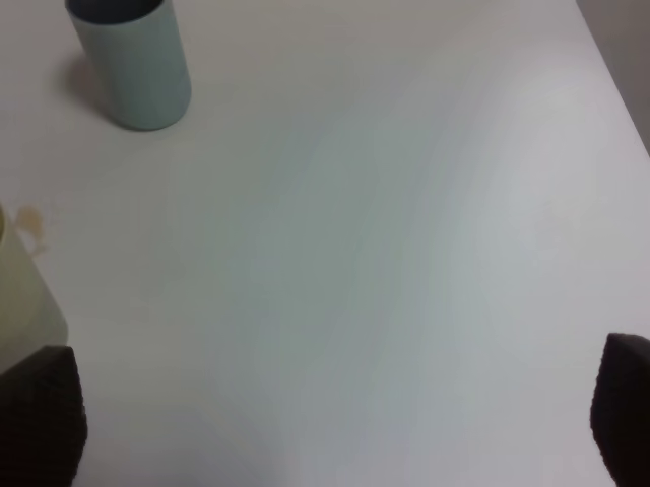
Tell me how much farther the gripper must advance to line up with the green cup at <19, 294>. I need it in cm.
About 16.9 cm
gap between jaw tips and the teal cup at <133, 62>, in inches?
About 13.7 in
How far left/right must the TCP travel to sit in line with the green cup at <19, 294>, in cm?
15.0 cm left
